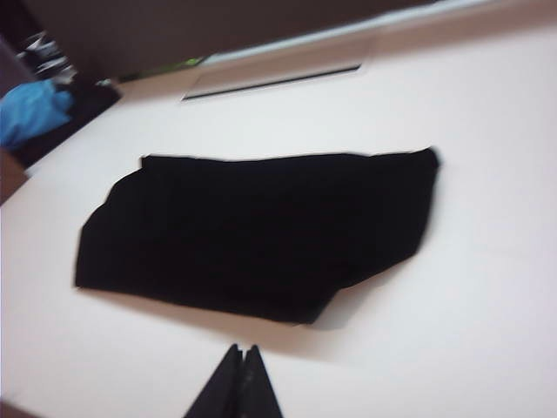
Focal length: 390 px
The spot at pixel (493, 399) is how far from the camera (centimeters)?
26.5 centimeters

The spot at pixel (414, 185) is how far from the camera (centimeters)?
40.0 centimeters

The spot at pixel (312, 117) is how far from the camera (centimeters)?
58.4 centimeters

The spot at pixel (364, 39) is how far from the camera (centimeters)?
68.8 centimeters

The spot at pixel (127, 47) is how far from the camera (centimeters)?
91.8 centimeters

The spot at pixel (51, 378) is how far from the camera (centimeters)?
41.9 centimeters

